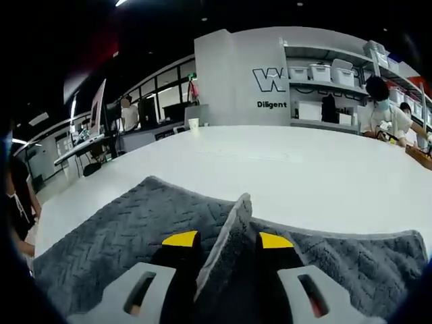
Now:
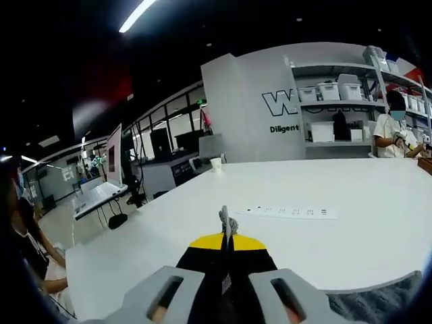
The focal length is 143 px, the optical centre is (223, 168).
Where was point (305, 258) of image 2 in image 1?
[258, 187]
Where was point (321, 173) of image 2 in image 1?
[296, 135]
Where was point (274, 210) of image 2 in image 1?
[237, 152]
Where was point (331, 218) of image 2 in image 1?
[293, 162]
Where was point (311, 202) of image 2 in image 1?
[278, 150]
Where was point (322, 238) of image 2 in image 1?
[282, 174]
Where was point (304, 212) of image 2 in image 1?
[267, 155]
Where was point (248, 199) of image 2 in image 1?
[215, 146]
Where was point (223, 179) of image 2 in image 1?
[198, 135]
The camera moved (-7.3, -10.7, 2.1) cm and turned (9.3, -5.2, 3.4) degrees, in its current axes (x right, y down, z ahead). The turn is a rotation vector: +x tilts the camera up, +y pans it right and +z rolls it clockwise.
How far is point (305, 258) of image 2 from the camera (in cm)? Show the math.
Match in image 1: (258, 187)
Lens distortion: too large to triangulate
Depth ≈ 19.6 cm
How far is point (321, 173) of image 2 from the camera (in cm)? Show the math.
Match in image 1: (296, 135)
Lens distortion: too large to triangulate
Depth ≈ 55.5 cm
